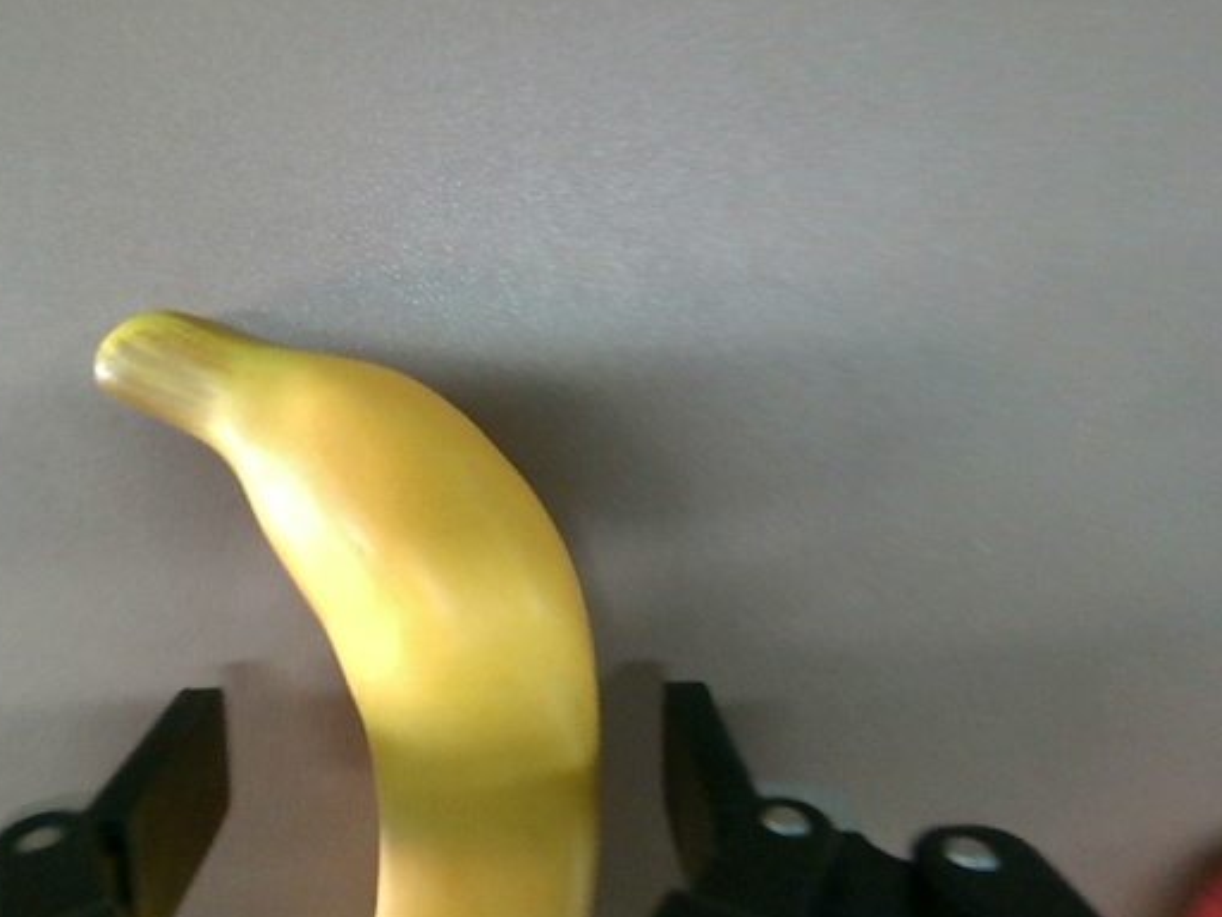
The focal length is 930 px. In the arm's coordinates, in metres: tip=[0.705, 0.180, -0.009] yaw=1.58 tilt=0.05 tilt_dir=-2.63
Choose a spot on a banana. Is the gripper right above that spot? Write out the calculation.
Banana: at (433, 569)
Where the gripper would land: (448, 720)
Error right in the picture ≈ 0.002 m
Error up in the picture ≈ 0.037 m
Picture right, in the arm's axes = (cos(yaw), sin(yaw)) = (cos(1.58), sin(1.58)) = (-0.009, 1.000)
Picture up, in the arm's axes = (-sin(yaw), cos(yaw)) = (-1.000, -0.009)
Move = error right × picture right + error up × picture up = 0.002 × (-0.009, 1.000) + 0.037 × (-1.000, -0.009) = (-0.037, 0.002) m
New position = tip + move = (0.705, 0.180) + (-0.037, 0.002) = (0.668, 0.182) m
Length of the move = √((-0.037)² + 0.002²) = 0.037 m
Lined up (within 0.02 m)? 0.037 ≥ 0.02, so no
